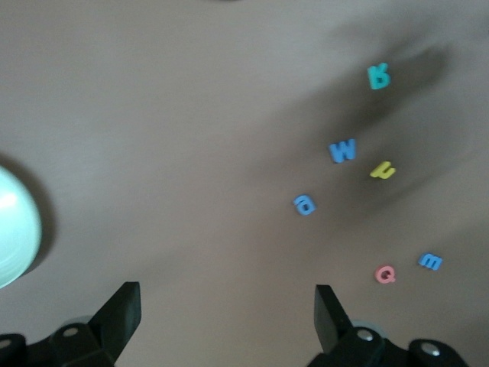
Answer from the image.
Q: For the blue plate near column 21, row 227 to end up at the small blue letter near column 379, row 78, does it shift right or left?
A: Right.
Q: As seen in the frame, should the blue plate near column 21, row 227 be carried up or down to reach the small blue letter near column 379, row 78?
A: Up.
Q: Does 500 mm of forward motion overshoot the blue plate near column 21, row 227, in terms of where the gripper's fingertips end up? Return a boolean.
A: True
